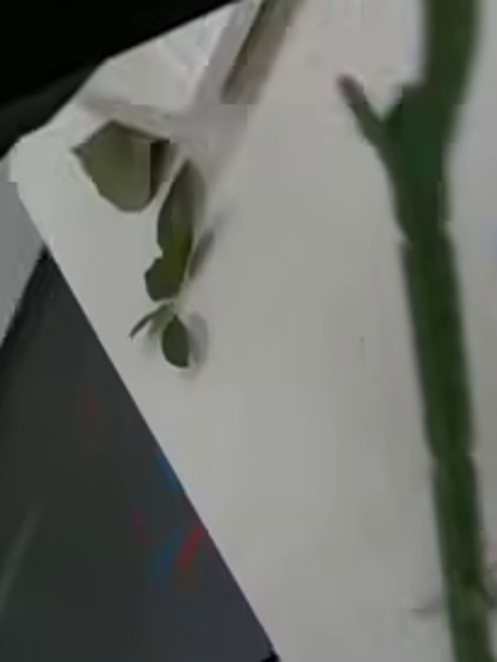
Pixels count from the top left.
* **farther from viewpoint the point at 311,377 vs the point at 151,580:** The point at 151,580.
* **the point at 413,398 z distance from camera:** 487 mm.
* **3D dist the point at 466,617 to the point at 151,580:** 1781 mm.
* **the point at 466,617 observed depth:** 440 mm.
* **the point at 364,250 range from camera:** 531 mm.
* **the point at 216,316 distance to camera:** 648 mm.
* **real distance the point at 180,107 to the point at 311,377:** 211 mm.
